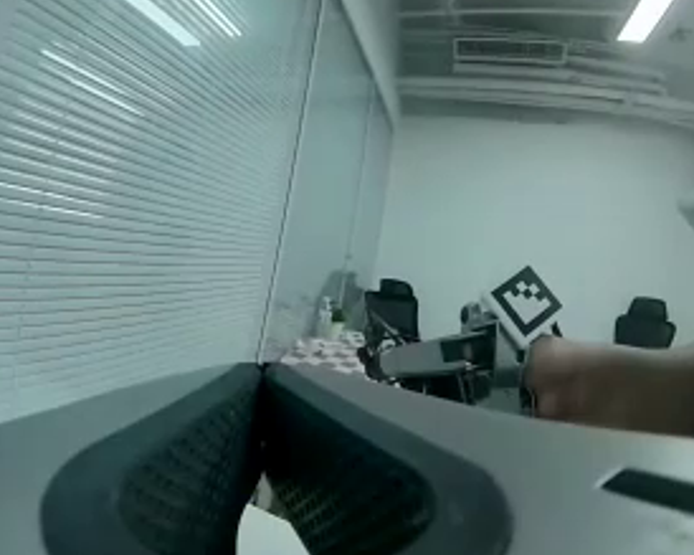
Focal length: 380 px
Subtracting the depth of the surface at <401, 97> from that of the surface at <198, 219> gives -2.85 m.
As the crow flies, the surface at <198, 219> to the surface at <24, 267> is 0.50 m.
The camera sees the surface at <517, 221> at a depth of 3.81 m.
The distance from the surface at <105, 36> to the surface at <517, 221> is 3.95 m.
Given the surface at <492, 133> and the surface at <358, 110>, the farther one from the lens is the surface at <492, 133>.
